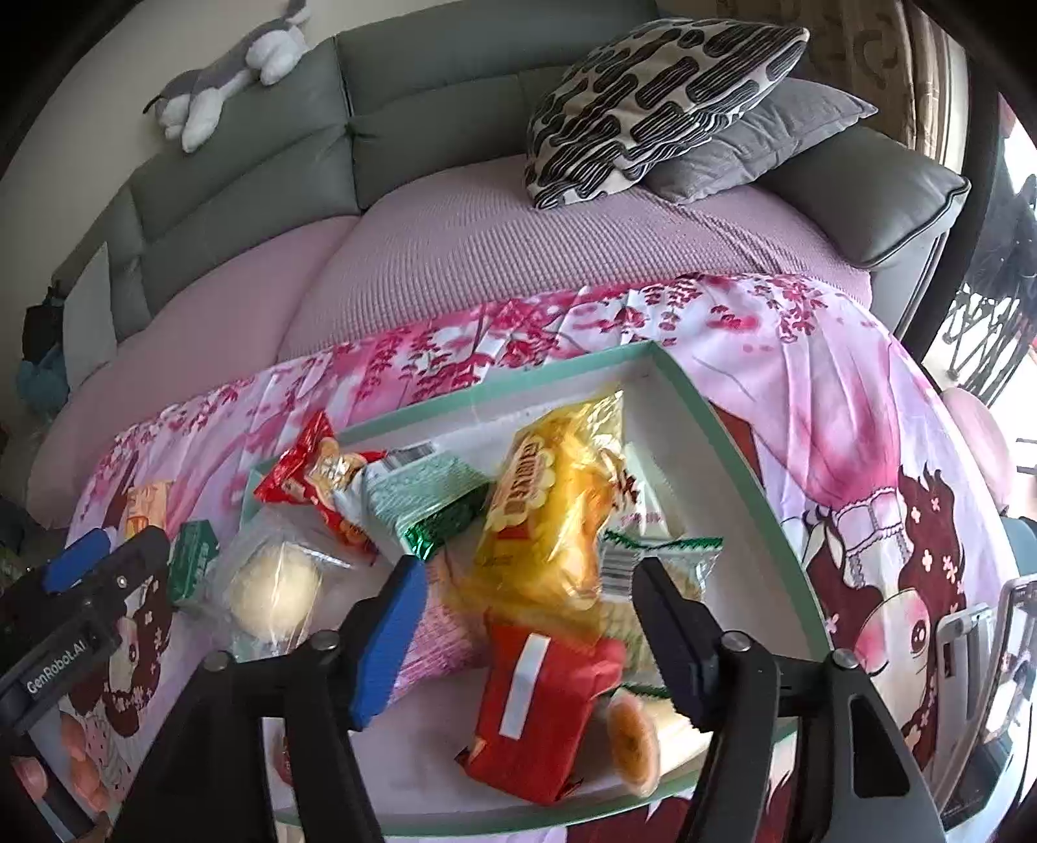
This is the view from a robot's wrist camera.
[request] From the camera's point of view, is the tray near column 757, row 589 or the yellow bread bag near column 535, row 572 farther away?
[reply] tray
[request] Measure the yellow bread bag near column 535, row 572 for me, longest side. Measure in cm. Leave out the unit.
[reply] 9.0
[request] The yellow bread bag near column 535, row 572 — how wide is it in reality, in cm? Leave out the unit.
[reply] 4.7
